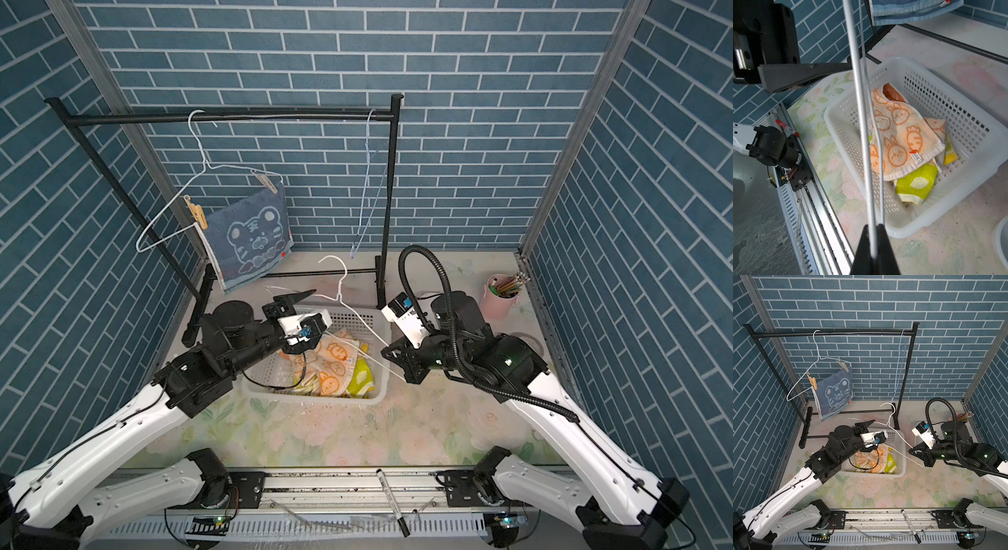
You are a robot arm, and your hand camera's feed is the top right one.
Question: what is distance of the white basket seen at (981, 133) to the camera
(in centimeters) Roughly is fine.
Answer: ~30 centimeters.

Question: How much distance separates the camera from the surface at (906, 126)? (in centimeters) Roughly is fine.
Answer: ~35 centimeters.

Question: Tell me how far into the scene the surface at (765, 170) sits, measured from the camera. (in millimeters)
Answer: ~549 millimeters.

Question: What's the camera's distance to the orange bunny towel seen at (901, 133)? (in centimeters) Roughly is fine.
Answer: ~35 centimeters.

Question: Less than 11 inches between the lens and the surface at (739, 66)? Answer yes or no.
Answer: Yes.

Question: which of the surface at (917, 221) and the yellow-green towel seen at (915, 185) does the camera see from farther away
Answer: The yellow-green towel seen at (915, 185).

